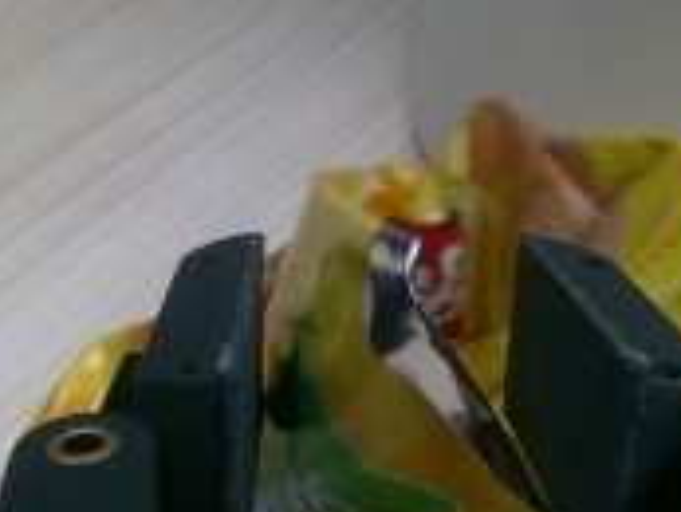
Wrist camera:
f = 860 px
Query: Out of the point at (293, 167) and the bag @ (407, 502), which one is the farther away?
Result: It would be the point at (293, 167).
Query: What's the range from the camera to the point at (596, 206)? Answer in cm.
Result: It's about 10.0 centimeters away.
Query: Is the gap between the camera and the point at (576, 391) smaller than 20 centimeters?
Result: Yes.
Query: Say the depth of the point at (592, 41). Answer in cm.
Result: I'd say 16.9 centimeters.
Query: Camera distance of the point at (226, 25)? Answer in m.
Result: Depth: 0.265 meters.
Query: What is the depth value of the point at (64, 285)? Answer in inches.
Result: Approximately 8.1 inches.
